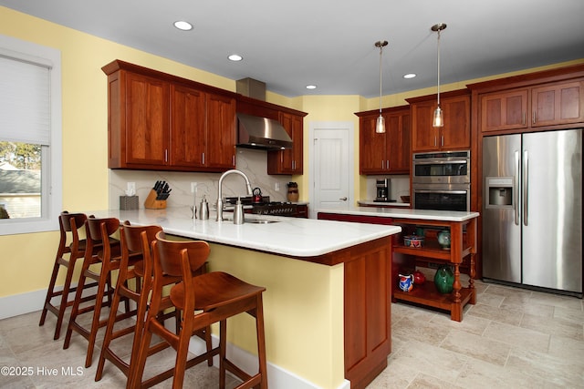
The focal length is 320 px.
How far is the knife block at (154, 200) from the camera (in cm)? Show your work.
Opposite edges: (144, 201), (166, 201)
True size ≈ 24.5 cm
Apparent size = 166 − 144 = 22 px
Depth = focal length × true size ÷ apparent size = 320 × 24.5 ÷ 22 = 356.4 cm
